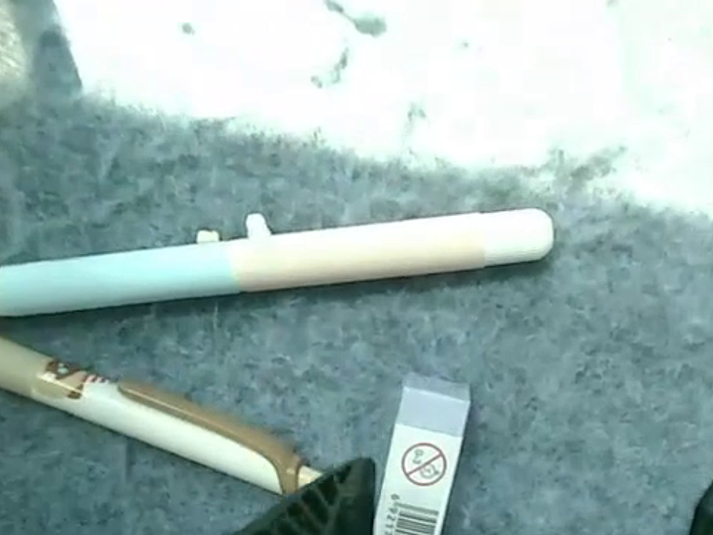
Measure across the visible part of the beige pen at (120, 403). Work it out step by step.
True size ≈ 1.2 cm
Edges: (111, 429), (129, 383)
Size in the image = √((129 − 111)² + (429 − 383)²) = 49 px
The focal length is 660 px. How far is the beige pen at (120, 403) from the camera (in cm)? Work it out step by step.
Depth = focal length × true size / size in the image = 660 × 1.2 / 49 = 16.2 cm
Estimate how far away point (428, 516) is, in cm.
15.0
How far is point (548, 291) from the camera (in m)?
0.155
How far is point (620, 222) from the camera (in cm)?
15.2
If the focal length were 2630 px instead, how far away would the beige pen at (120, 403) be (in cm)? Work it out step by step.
Depth = focal length × true size / size in the image = 2630 × 1.2 / 49 = 64.4 cm
